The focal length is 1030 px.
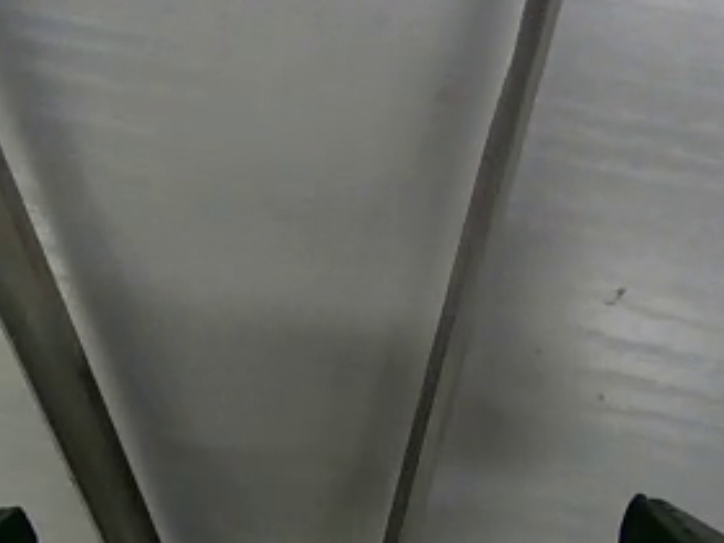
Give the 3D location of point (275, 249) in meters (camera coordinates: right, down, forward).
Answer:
(-0.014, -0.003, 0.171)

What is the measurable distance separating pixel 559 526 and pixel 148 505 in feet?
0.25

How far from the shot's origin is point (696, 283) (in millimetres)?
173

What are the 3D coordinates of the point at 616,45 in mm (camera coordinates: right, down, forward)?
(39, -35, 163)

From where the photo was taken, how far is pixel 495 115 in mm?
166

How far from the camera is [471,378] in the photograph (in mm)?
177

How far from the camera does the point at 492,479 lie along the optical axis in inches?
7.18

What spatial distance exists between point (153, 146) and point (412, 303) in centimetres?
4.9

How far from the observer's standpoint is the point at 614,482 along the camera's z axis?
183 millimetres

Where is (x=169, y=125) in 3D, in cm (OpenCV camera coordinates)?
(-3.0, -2.3, 16.5)

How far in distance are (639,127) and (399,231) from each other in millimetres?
42

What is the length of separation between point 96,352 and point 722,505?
0.12m

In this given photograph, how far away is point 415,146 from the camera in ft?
0.55

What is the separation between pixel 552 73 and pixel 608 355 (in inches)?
1.91

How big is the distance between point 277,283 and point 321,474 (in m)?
0.04

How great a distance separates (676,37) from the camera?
0.535 feet

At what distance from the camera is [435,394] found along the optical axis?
17.8cm

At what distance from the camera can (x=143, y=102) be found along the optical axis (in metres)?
0.16
